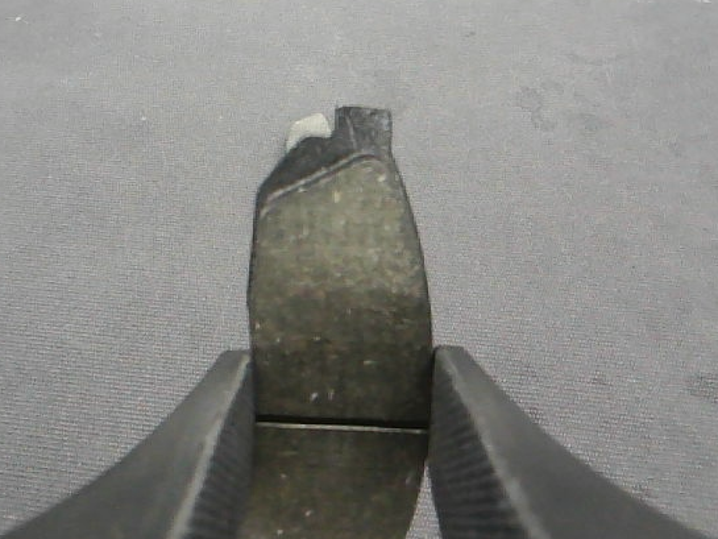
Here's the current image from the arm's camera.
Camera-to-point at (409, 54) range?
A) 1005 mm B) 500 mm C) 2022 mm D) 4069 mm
B

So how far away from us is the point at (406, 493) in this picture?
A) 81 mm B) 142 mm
B

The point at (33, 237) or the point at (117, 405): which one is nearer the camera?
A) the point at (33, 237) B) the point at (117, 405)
B

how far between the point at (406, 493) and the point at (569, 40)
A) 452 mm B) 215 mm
A

